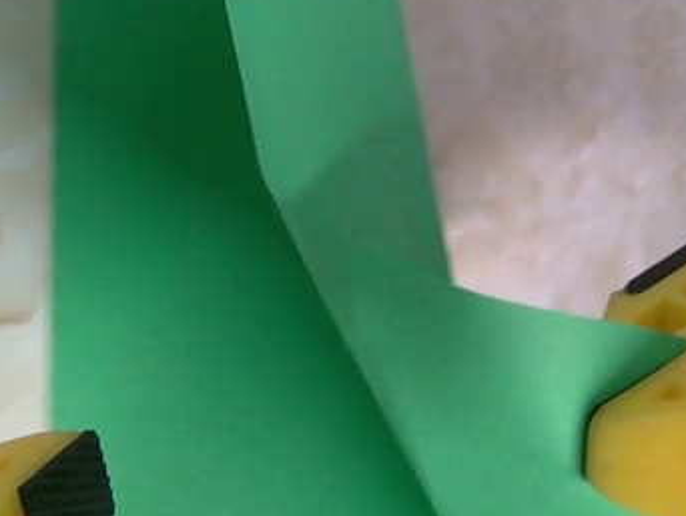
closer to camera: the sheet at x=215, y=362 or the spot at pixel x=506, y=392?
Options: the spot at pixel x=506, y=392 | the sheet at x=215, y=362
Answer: the spot at pixel x=506, y=392
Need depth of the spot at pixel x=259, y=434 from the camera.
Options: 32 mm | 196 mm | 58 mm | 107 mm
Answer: 196 mm
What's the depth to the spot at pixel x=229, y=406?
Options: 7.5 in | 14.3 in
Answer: 7.5 in
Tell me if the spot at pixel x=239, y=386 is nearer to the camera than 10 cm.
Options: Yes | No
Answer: No
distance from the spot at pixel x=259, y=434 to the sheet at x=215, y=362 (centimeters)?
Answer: 2.3 cm
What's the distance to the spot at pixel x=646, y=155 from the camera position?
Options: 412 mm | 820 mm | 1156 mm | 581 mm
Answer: 412 mm
